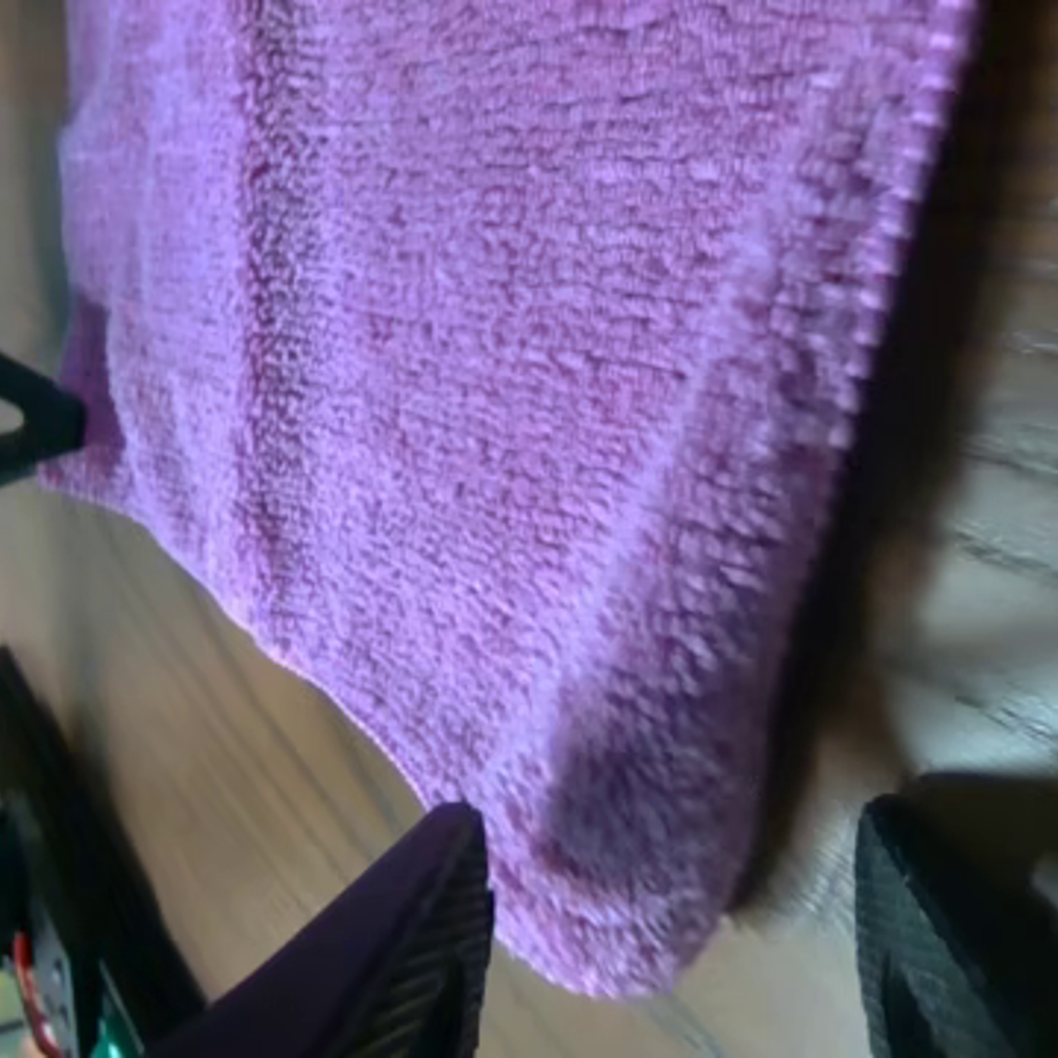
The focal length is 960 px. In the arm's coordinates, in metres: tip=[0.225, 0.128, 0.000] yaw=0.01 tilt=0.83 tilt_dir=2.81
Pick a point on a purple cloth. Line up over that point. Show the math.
Purple cloth: at (486, 239)
Going straight down, the gripper lands at: (685, 862)
Offset right in the picture ≈ -0.051 m
Offset up in the picture ≈ 0.067 m
Picture right, in the arm's axes = (cos(yaw), sin(yaw)) = (cos(0.01), sin(0.01)) = (1.000, 0.010)
Picture up, in the arm's axes = (-sin(yaw), cos(yaw)) = (-0.010, 1.000)
Move = offset right * picture right + offset up * picture up = -0.051 * (1.000, 0.010) + 0.067 * (-0.010, 1.000) = (-0.052, 0.066) m
Goal = tip + move = (0.225, 0.128) + (-0.052, 0.066) = (0.173, 0.194) m
Length of the move = sqrt((-0.052)^2 + 0.066^2) = 0.084 m
Lined up before moving (within 0.02 m)? 0.084 >= 0.02, so no
